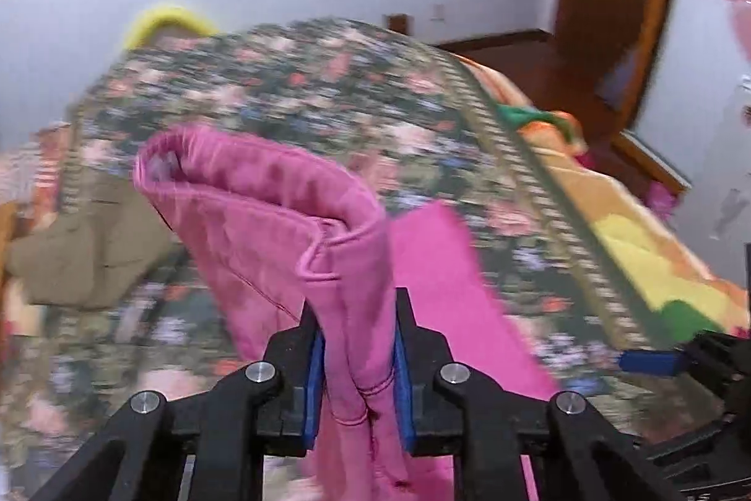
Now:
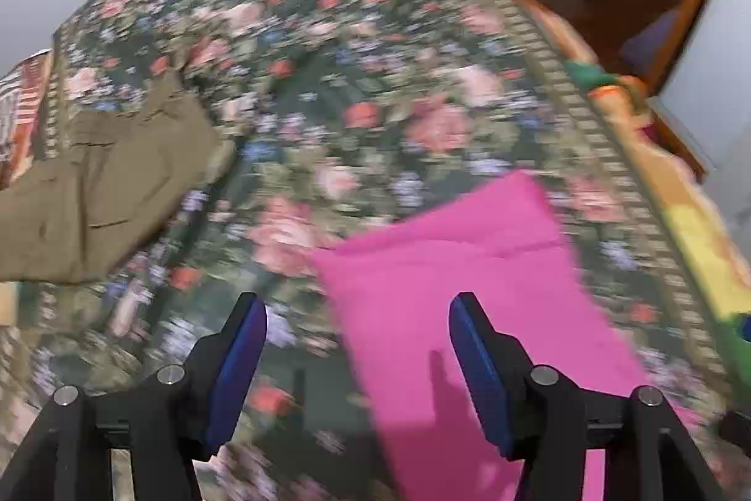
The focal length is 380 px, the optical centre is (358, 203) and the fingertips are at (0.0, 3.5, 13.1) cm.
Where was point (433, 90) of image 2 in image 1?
[372, 146]
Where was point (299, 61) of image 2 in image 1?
[268, 131]
